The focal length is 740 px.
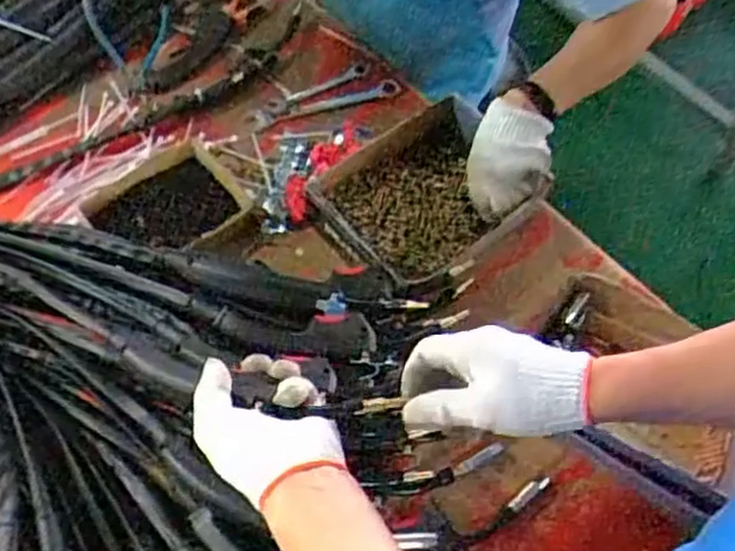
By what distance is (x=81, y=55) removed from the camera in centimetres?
101.0

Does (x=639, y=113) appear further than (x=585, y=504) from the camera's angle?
Yes

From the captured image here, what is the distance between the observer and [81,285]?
81.2 cm

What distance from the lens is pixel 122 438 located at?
30.39 inches

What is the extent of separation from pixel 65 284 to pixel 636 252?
768 mm

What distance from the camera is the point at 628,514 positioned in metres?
0.783

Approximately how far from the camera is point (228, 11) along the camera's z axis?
108.2 cm

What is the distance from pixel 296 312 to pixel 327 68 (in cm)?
47.1

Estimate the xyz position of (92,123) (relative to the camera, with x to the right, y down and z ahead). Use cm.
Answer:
(-37.3, -20.6, 100.9)

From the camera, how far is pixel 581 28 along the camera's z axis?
0.892m

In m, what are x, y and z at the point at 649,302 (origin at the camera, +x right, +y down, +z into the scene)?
(0.336, 0.033, 0.888)

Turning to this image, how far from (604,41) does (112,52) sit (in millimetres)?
650

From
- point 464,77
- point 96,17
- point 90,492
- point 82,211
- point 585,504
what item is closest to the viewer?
point 90,492

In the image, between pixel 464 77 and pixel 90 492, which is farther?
pixel 464 77

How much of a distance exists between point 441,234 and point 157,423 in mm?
411

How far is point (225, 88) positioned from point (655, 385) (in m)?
0.727

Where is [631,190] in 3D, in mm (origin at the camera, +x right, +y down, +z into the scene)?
(364, -117, 1023)

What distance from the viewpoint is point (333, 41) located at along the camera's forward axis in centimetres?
111.3

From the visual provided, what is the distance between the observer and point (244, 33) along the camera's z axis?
1089mm

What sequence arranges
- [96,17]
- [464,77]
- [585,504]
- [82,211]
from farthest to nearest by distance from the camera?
[464,77], [96,17], [82,211], [585,504]

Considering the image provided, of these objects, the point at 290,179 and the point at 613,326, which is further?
the point at 290,179

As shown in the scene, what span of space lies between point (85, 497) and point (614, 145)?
0.747 meters

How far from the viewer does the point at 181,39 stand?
1.075 metres
